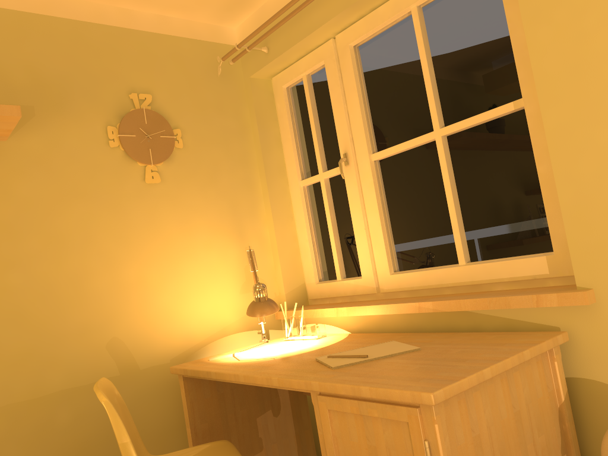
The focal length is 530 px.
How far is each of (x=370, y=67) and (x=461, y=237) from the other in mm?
880

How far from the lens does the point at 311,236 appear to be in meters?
2.79

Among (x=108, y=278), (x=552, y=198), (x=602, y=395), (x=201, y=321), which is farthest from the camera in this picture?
(x=201, y=321)

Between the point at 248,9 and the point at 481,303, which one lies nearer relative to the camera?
the point at 481,303

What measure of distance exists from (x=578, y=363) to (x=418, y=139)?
3.38ft

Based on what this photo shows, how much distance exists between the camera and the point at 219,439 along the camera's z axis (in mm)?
2275

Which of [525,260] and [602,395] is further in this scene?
[525,260]

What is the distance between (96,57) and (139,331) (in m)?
1.24

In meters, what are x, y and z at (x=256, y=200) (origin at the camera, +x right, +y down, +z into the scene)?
(-0.25, -0.14, 2.80)

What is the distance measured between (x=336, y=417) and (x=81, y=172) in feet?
4.98

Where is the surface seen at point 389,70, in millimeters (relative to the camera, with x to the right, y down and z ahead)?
(371, -684, 2294)

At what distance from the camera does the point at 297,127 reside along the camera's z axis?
9.20 ft

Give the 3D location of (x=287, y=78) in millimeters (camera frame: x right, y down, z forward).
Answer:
(-90, -795, 2794)

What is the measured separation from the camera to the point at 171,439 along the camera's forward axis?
231cm

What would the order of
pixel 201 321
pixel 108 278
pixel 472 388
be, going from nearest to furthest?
pixel 472 388 < pixel 108 278 < pixel 201 321

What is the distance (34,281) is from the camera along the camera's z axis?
2.08m

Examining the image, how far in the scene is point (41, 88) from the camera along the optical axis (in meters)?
2.21

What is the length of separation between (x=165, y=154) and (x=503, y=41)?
5.02 ft

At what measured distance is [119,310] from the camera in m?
2.26

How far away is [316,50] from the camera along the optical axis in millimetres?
2601

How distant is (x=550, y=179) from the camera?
5.79 ft

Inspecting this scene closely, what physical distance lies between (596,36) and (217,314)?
74.8 inches
